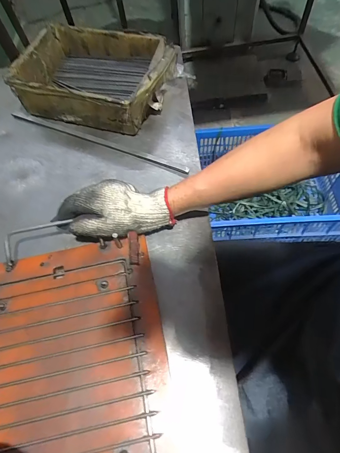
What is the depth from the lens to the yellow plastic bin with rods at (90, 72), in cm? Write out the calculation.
Opposite edges: (16, 59), (161, 88)
True span across the view ~ 27.3 cm
Apparent span = sqrt((161 - 16)**2 + (88 - 59)**2) = 148 px
Focal length ~ 280 px
Distance from the camera = focal length * true span / apparent span = 280 * 27.3 / 148 = 51.6 cm
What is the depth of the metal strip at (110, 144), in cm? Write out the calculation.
Opposite edges: (13, 112), (188, 172)
True span across the view ~ 32.7 cm
Apparent span = sqrt((188 - 13)**2 + (172 - 112)**2) = 185 px
Distance from the camera = focal length * true span / apparent span = 280 * 32.7 / 185 = 49.5 cm
